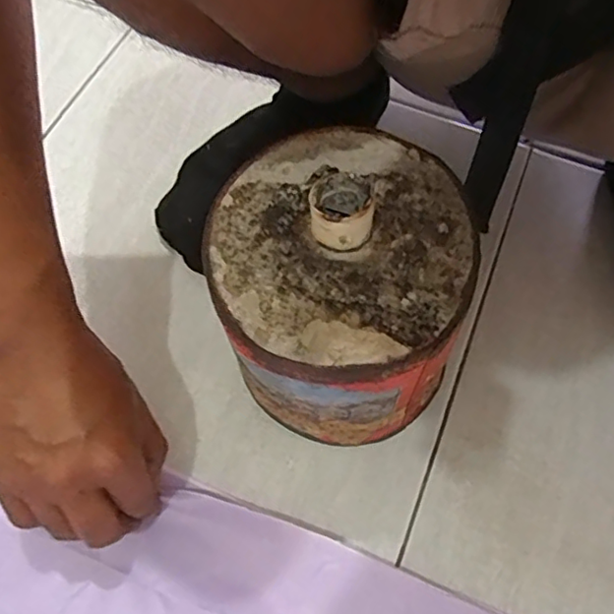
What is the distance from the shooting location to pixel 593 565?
0.38m

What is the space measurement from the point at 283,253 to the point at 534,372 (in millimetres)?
231

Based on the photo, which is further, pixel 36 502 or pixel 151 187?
pixel 151 187

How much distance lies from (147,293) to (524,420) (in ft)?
0.97

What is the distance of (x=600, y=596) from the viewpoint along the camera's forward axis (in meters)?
0.37

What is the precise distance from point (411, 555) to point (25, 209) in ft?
1.00

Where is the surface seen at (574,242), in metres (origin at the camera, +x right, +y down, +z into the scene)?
(0.223, -0.054, 0.486)

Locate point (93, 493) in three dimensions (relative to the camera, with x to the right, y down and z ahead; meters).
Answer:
(-0.112, 0.098, 0.323)

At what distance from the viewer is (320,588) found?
1.198 feet

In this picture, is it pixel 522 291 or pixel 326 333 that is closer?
pixel 326 333

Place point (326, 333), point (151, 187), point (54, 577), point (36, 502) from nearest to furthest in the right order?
point (326, 333) < point (36, 502) < point (54, 577) < point (151, 187)

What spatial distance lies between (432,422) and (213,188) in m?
0.25

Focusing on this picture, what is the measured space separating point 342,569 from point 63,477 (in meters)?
0.17

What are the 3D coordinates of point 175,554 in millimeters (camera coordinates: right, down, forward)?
(-81, 154, 379)

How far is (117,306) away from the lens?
46.0cm

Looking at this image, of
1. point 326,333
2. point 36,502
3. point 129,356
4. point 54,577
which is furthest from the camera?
point 129,356

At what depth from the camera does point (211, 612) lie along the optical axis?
1.195 ft

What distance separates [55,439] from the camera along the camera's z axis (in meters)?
0.31

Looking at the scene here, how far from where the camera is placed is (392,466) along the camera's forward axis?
406 millimetres

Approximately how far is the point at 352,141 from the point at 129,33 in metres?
0.35

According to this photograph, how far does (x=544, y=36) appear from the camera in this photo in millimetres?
305

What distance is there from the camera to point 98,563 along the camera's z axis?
37.8 centimetres

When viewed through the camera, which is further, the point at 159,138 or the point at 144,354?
the point at 159,138
